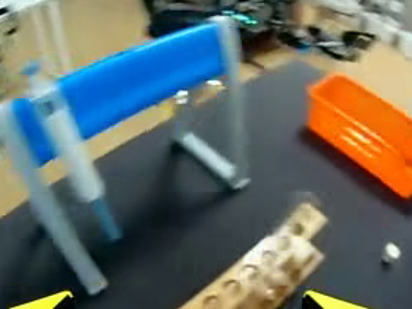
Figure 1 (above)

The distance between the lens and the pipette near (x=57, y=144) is 10 in.
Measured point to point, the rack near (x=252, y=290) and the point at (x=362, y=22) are 148 in apart.
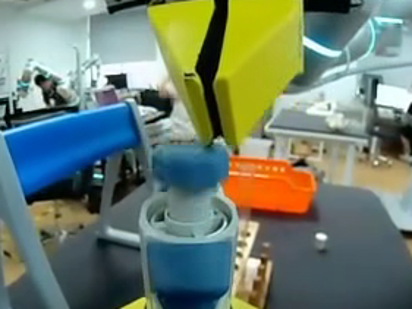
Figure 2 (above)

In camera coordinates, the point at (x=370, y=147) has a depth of 181 in.
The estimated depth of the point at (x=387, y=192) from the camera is 119 in.
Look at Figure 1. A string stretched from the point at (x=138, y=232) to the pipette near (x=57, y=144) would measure 10 in.
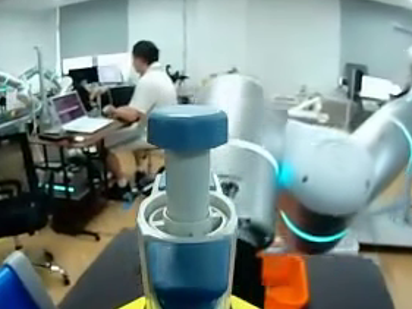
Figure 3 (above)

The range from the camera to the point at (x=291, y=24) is 189 in.
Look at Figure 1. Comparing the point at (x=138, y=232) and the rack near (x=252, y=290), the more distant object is the point at (x=138, y=232).
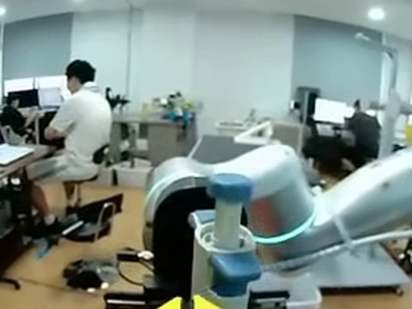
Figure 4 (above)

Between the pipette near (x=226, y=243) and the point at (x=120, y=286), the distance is 73 in.
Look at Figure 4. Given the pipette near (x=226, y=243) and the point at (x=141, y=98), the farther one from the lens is the point at (x=141, y=98).
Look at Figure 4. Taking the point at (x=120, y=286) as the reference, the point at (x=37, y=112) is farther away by 109 in.
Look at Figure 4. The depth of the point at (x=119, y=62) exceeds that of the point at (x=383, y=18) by 42 in.
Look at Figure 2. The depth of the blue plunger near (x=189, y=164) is 3 in.
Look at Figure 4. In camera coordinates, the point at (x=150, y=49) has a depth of 182 in.
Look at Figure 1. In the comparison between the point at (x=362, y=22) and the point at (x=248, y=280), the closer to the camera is the point at (x=248, y=280).
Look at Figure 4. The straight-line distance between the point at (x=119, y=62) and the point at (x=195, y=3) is 62 in.
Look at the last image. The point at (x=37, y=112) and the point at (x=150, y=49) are 82 in apart.
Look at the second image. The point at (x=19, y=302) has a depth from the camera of 15 in.
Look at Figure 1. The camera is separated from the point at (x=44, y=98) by 9 in.
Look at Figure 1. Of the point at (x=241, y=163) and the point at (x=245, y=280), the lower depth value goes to the point at (x=245, y=280).
